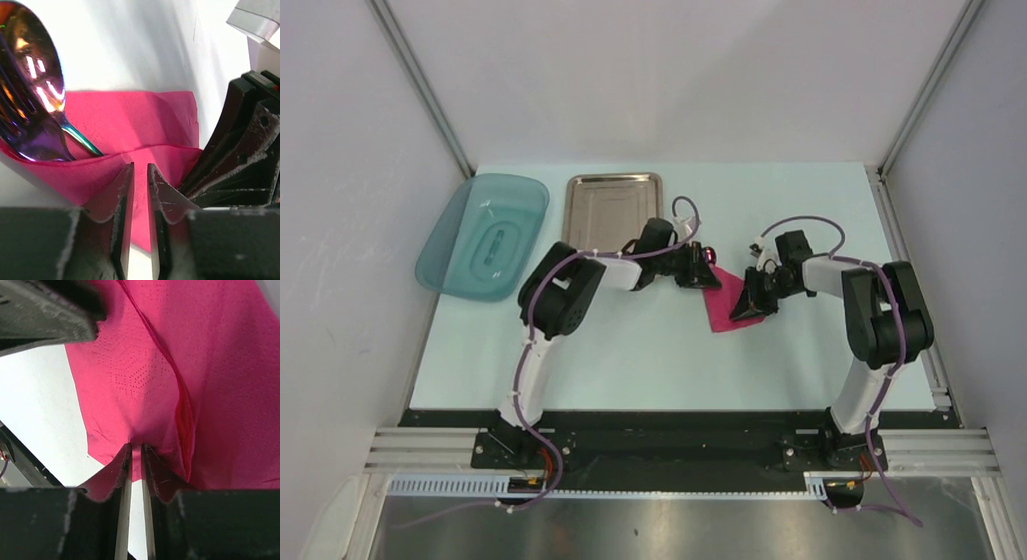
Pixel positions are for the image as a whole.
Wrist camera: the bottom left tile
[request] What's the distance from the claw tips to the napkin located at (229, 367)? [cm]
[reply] 7.5
